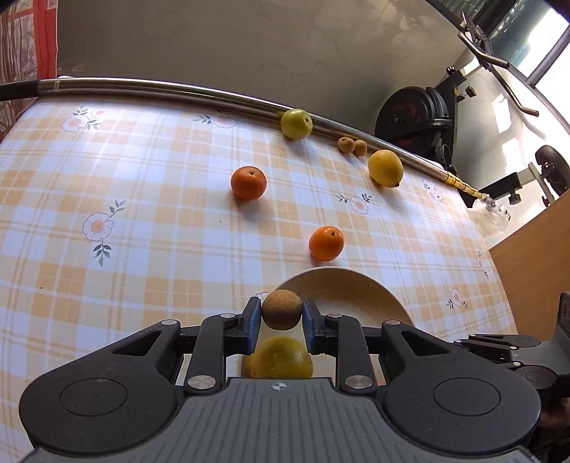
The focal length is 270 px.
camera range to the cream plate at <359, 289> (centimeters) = 25.8
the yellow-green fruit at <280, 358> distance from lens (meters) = 0.166
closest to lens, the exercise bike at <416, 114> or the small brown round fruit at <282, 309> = small brown round fruit
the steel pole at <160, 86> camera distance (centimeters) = 30.9
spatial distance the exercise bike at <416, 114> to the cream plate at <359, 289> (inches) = 48.4
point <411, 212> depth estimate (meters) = 0.408
